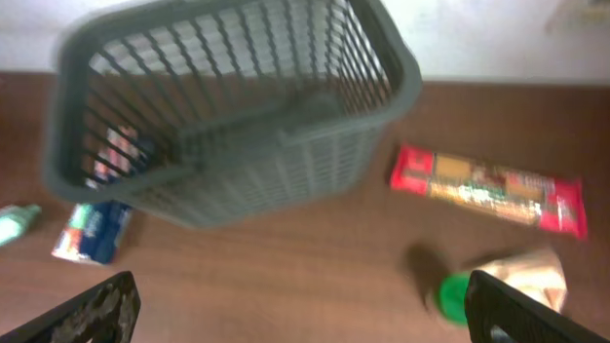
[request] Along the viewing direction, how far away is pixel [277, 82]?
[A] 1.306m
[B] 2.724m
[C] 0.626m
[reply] C
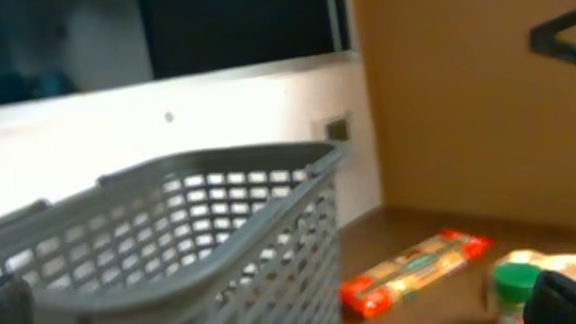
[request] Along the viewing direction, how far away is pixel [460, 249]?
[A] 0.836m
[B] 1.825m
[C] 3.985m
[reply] A
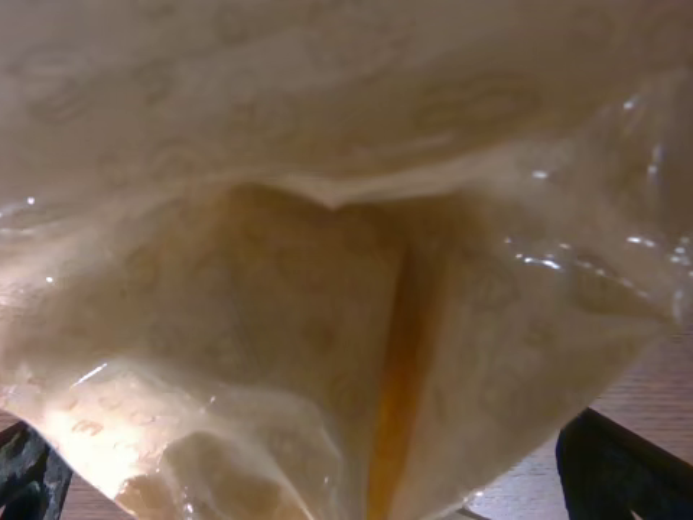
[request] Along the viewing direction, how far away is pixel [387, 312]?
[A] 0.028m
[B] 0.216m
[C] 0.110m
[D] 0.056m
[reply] D
